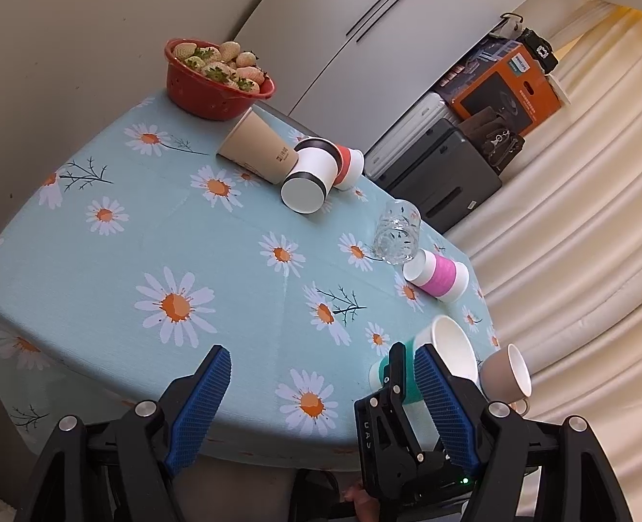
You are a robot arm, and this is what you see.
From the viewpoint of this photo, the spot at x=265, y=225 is 13 in away.
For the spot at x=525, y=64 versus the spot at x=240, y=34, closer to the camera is the spot at x=525, y=64.
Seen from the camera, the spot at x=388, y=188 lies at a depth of 57 in.
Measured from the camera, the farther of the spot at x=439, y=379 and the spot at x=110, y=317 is the spot at x=110, y=317.
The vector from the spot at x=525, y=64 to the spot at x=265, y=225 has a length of 60 in.
